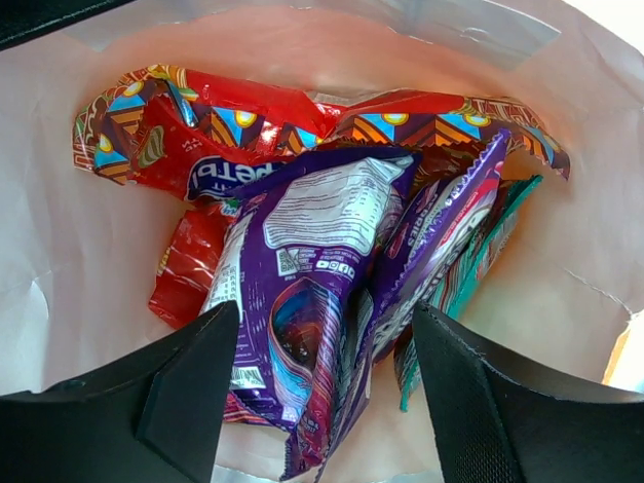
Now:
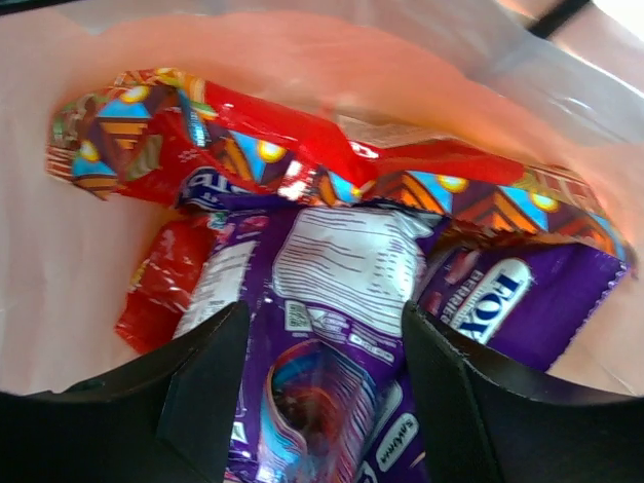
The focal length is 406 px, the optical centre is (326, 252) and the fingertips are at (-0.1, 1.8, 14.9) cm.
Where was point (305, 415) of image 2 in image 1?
[306, 351]
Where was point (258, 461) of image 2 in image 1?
[280, 404]
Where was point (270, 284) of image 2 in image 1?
[263, 240]
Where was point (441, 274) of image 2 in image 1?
[412, 210]
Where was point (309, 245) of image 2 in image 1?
[295, 203]
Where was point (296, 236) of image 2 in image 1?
[285, 200]
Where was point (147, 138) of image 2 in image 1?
[150, 128]
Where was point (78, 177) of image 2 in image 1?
[99, 167]
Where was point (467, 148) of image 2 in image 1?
[414, 92]
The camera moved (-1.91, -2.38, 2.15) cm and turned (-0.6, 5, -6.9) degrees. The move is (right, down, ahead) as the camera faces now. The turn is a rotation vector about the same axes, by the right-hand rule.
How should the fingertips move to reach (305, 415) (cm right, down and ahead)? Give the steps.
In image 1: (306, 351)
Lens distortion: small
Corrected for the turn = (306, 351) rotated by (0.6, -5, 6.9) degrees = (259, 342)
Disparity in y = 342 - 415 = -73 px
Pixels from centre = 342 - 252 = 90 px
Depth = (focal length × move down - pixels from centre × move ahead) / disparity = (406 × (-2.38) - 90 × 2.15) / (-73) = (-966.28 - 193.5) / (-73) = -1159.78 / (-73) = 15.9 cm
Right of the camera = (x - centre x) × depth / focal length = (305 - 326) × 15.9 / 406 = -0.8 cm
Down from the camera = (y - centre y) × depth / focal length = (415 - 252) × 15.9 / 406 = 6.4 cm
Offset = (right, down, depth) - fingertips = (-0.8, 6.4, 15.9) - (-0.1, 1.8, 14.9) = (-0.7, 4.6, 1.0) cm
Between the fingers? no
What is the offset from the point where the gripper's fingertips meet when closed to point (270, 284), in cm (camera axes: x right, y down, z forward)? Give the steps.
In image 1: (263, 240)
Lens distortion: small
Corrected for the turn = (263, 240) rotated by (0.6, -5, 6.9) degrees = (228, 226)
Disparity in y = 226 - 284 = -58 px
Pixels from centre = 226 - 252 = -26 px
Depth = (focal length × move down - pixels from centre × move ahead) / disparity = (406 × (-2.38) - (-26) × 2.15) / (-58) = (-966.28 - (-55.9)) / (-58) = -910.38 / (-58) = 15.7 cm
Right of the camera = (x - centre x) × depth / focal length = (270 - 326) × 15.7 / 406 = -2.2 cm
Down from the camera = (y - centre y) × depth / focal length = (284 - 252) × 15.7 / 406 = 1.2 cm
Offset = (right, down, depth) - fingertips = (-2.2, 1.2, 15.7) - (-0.1, 1.8, 14.9) = (-2.1, -0.6, 0.8) cm
Between the fingers? maybe
